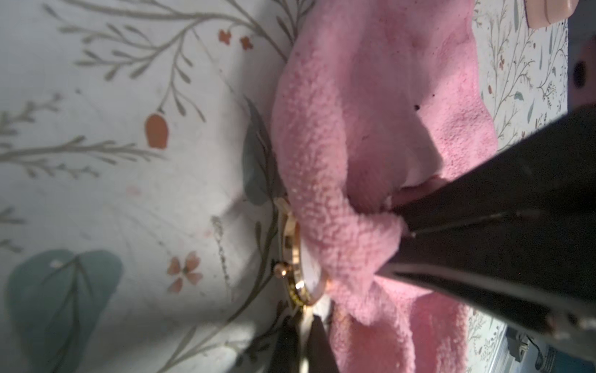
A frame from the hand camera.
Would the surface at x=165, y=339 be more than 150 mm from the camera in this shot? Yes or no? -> No
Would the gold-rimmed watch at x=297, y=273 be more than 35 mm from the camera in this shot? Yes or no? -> Yes
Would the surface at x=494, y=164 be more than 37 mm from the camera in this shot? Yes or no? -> Yes
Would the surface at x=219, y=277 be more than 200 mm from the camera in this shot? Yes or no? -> No
